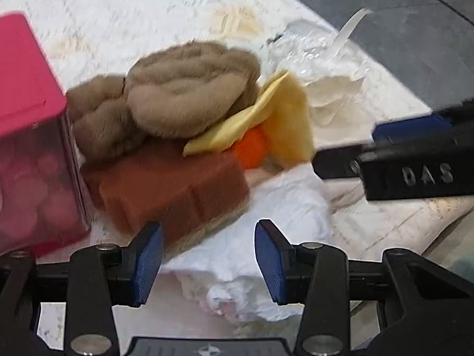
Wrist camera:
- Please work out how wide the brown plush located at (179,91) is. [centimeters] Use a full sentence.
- The breadth of the brown plush located at (179,91) is about 8.9 centimeters.
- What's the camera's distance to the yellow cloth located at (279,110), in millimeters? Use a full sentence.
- The z-distance from the camera to the yellow cloth located at (279,110) is 263 millimeters.
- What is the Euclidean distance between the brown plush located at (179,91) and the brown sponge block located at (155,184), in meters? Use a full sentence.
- The brown plush located at (179,91) and the brown sponge block located at (155,184) are 0.059 meters apart.
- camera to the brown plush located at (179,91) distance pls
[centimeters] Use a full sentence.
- The range from the camera to the brown plush located at (179,91) is 23.3 centimeters.
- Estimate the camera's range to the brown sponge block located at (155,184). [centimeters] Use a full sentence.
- The brown sponge block located at (155,184) sits 21.0 centimeters from the camera.
